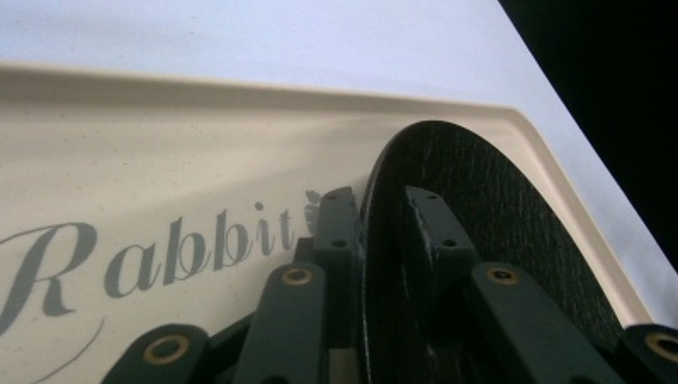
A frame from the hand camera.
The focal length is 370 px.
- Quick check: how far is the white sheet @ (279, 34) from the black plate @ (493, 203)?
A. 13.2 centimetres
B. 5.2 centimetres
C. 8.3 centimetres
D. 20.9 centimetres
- A
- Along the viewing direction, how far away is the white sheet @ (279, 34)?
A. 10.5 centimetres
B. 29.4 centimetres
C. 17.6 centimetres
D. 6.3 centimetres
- C
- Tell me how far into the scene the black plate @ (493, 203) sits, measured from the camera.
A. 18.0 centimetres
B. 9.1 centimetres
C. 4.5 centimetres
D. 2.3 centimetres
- A
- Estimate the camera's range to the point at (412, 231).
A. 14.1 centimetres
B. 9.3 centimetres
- B
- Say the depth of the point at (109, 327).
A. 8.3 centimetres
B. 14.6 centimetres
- A
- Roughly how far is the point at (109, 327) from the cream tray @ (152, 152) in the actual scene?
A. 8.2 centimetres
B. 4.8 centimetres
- B
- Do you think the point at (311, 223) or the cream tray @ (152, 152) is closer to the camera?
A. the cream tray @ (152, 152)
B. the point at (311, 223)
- A
